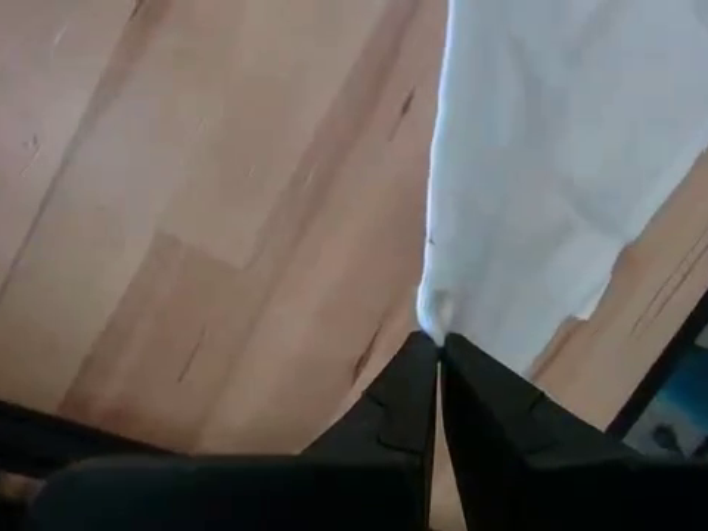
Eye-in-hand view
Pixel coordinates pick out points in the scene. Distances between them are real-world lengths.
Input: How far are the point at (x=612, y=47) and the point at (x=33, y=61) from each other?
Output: 0.272 m
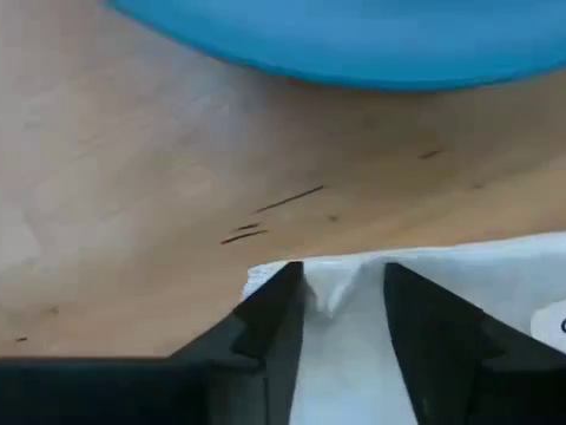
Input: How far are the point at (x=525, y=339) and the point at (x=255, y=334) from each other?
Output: 0.046 m
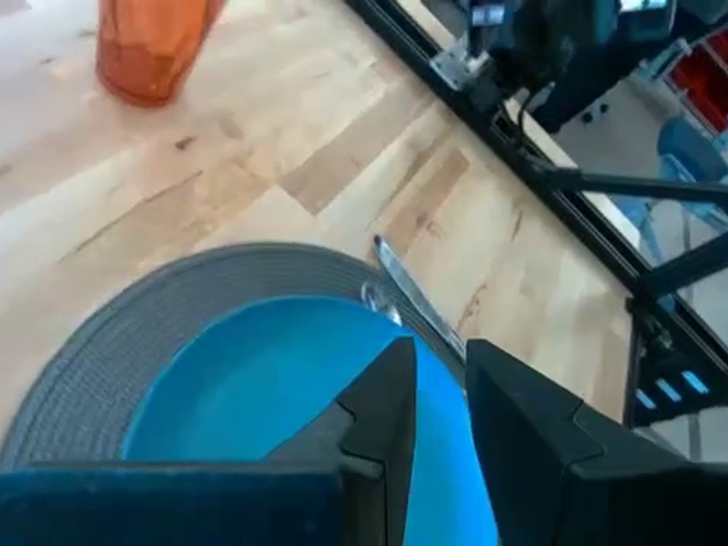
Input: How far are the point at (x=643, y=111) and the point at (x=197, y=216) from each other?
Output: 4.484 m
